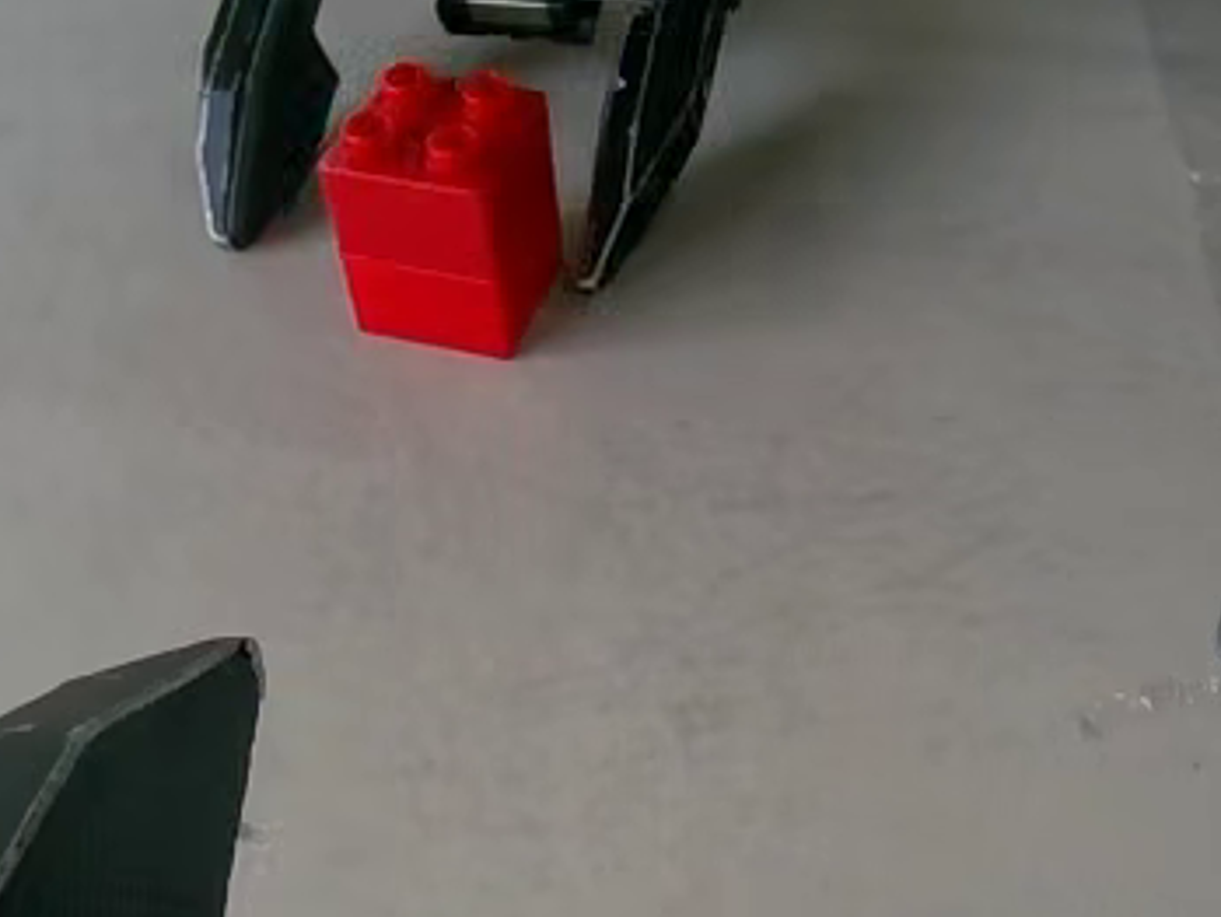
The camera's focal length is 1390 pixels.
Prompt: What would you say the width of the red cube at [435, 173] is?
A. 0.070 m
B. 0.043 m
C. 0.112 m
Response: B. 0.043 m

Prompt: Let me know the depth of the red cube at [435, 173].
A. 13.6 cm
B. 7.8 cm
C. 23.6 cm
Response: C. 23.6 cm

